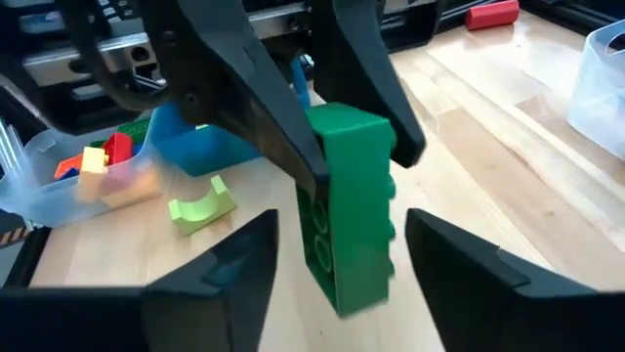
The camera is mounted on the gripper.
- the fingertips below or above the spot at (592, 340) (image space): above
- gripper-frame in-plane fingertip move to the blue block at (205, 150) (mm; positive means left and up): [132, -44]
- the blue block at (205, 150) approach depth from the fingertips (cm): 25.4
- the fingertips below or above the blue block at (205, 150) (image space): below
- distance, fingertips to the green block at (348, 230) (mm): 18
